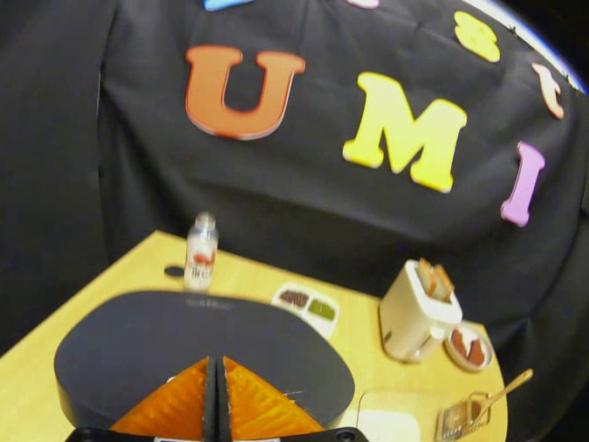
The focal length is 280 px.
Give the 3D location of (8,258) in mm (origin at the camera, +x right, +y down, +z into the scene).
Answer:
(-780, 94, 458)

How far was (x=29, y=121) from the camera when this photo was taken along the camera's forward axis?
16.03 inches

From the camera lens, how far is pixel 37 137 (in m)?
0.447

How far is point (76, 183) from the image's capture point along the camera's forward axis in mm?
610

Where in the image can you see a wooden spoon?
[504,390]

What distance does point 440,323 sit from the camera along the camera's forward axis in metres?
0.446

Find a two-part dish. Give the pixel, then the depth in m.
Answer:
[306, 305], 0.578 m

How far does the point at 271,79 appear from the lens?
613mm

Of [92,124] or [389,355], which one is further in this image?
[92,124]

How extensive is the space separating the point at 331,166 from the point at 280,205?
0.178 metres

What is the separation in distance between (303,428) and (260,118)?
0.697 metres

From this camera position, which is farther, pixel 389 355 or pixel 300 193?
pixel 300 193

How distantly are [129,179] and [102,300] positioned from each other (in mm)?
449

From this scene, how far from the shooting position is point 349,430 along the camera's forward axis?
0.064 metres

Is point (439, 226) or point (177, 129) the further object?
point (439, 226)

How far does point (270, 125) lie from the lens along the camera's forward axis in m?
0.663

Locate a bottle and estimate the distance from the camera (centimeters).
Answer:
(201, 252), 48.6 centimeters

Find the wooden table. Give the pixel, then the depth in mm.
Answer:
(17, 403), 155 mm

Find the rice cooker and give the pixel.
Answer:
[157,342]

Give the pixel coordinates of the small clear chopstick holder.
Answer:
[461,418]

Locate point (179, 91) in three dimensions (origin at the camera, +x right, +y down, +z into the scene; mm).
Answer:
(-273, -397, 614)

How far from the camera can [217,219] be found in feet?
2.469

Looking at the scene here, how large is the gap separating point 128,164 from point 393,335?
0.850m
